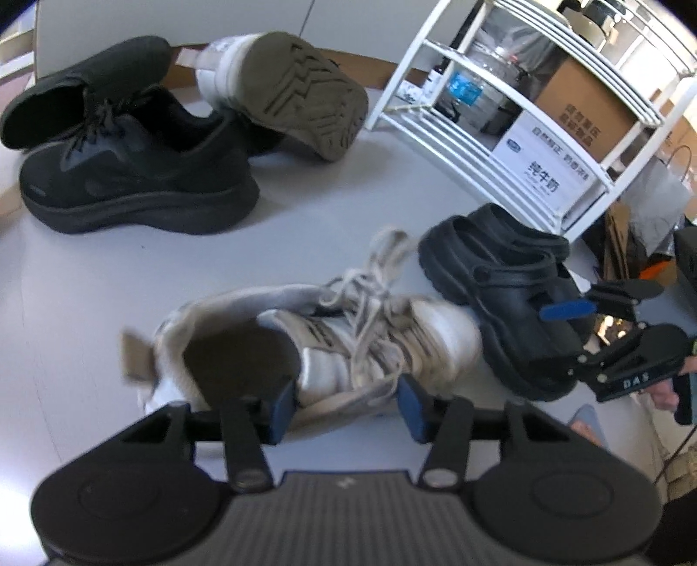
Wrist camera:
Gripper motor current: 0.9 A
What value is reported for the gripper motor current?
The reported gripper motor current is 0.9 A.
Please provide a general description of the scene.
Several pairs of footwear, including dark sneakers, worn white sneakers and black clogs, are scattered on a pale, smooth surface. A white metal rack holding boxes and other items stands in the upper right. Black gripper hardware is visible along the bottom edge, and another black device is visible at the right.
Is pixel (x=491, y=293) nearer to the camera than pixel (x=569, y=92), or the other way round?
pixel (x=491, y=293)
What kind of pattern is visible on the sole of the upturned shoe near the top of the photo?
A zigzag tread pattern.
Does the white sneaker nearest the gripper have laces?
Yes, the white sneaker nearest the gripper has laces.
